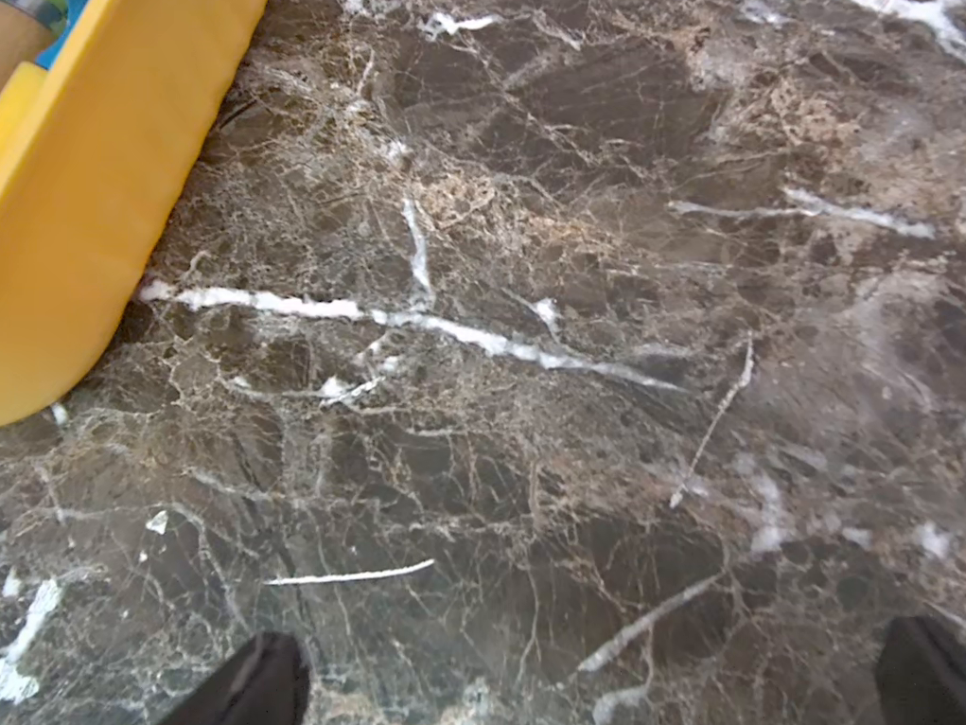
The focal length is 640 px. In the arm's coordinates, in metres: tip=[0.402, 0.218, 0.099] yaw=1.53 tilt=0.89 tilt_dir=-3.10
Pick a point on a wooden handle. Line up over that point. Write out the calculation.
Wooden handle: at (5, 35)
Where the gripper would land: (624, 648)
Offset right in the image ≈ -0.203 m
Offset up in the image ≈ 0.171 m
Image right, in the arm's axes = (cos(yaw), sin(yaw)) = (cos(1.53), sin(1.53)) = (0.041, 0.999)
Image up, in the arm's axes = (-sin(yaw), cos(yaw)) = (-0.999, 0.041)
Move = offset right · image right + offset up · image up = -0.203 · (0.041, 0.999) + 0.171 · (-0.999, 0.041) = (-0.179, -0.196) m
New position = tip + move = (0.402, 0.218) + (-0.179, -0.196) = (0.223, 0.022) m
Length of the move = √((-0.179)² + (-0.196)²) = 0.265 m
Lined up before the move (within 0.02 m)? 0.265 ≥ 0.02, so no
